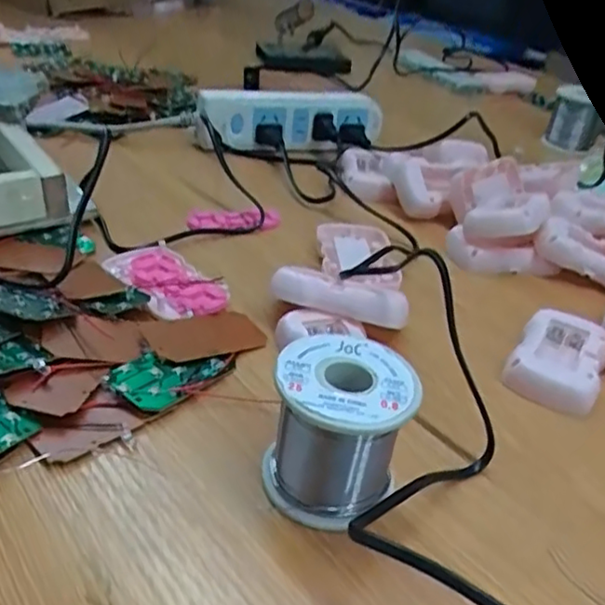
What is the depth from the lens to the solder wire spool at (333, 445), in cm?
29.6
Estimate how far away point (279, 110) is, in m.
0.646
